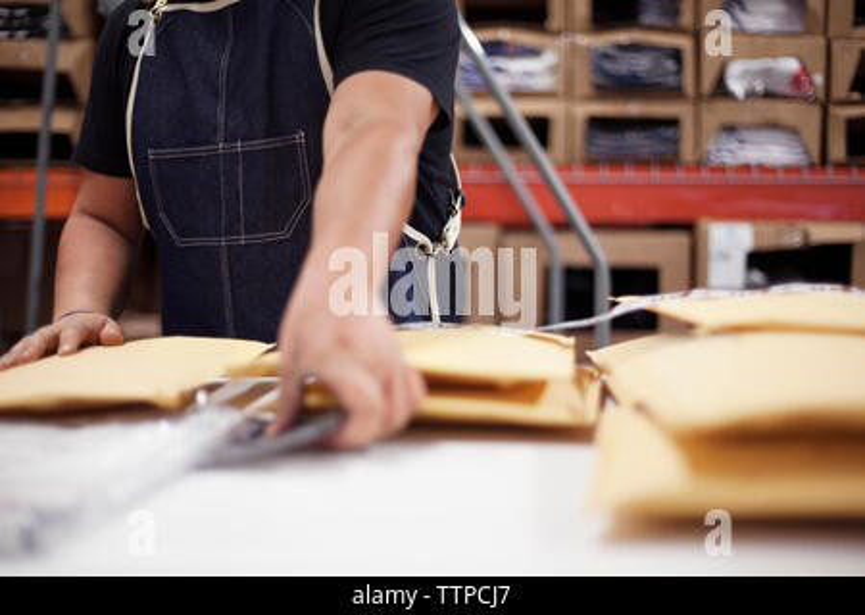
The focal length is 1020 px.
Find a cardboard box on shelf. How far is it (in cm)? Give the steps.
Position in the image: (625, 264)
Edges: (500, 273), (691, 270)
Span in the image = sqrt((691 - 500)^2 + (273 - 270)^2) = 191 px
True span ≈ 34.6 cm
Depth = focal length * true span / span in the image = 1020 * 34.6 / 191 = 184.8 cm
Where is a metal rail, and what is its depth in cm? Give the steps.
Position in the image: (548, 177)
Edges: (460, 16), (606, 343)
Span in the image = sqrt((606 - 460)^2 + (343 - 16)^2) = 358 px
True span ≈ 56.1 cm
Depth = focal length * true span / span in the image = 1020 * 56.1 / 358 = 159.8 cm
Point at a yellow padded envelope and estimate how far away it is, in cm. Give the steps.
Position in the image: (487, 377)
Edges: (237, 366), (598, 385)
Span in the image = sqrt((598 - 237)^2 + (385 - 366)^2) = 361 px
True span ≈ 28.1 cm
Depth = focal length * true span / span in the image = 1020 * 28.1 / 361 = 79.4 cm
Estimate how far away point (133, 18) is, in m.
1.149
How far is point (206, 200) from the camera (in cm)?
112.8
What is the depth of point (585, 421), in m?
0.783
